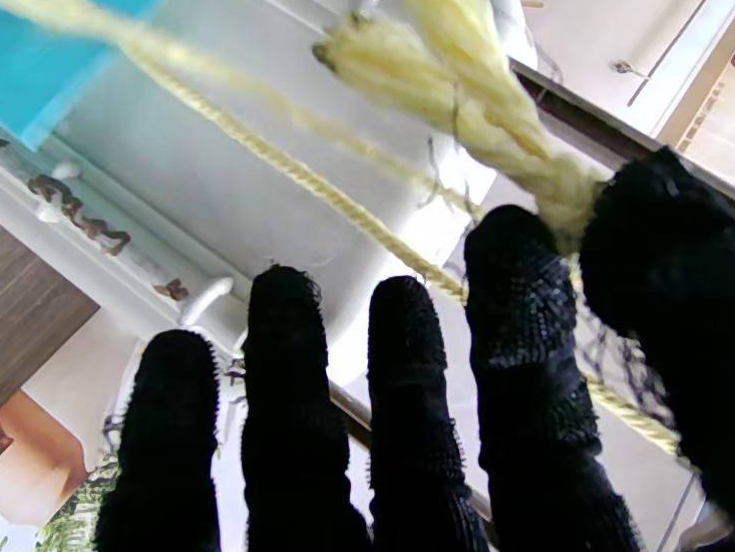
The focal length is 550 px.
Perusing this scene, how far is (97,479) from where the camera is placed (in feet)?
1.692

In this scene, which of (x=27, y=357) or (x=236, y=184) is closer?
(x=236, y=184)

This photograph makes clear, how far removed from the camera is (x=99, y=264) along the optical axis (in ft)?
0.682

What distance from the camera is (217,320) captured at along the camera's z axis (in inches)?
7.33

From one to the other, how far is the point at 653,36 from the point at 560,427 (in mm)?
651

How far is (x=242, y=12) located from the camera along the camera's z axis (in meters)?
0.202

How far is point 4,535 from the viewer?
498mm

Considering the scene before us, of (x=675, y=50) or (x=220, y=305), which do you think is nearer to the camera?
(x=220, y=305)

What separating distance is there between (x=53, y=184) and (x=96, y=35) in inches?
2.28

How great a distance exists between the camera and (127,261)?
0.631 feet

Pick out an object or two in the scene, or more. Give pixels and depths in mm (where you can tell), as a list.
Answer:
- cord [491,127]
- blue luggage tag [39,34]: 214 mm

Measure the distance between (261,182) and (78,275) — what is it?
0.083 m

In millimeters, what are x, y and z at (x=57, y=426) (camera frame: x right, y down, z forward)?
(-298, 145, 533)

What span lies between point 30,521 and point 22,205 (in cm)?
41.7

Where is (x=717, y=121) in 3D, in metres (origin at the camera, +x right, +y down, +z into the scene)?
(0.370, -0.163, 0.567)

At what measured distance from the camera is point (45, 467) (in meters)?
0.520

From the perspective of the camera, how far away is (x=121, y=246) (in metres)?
0.194

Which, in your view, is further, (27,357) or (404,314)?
(27,357)
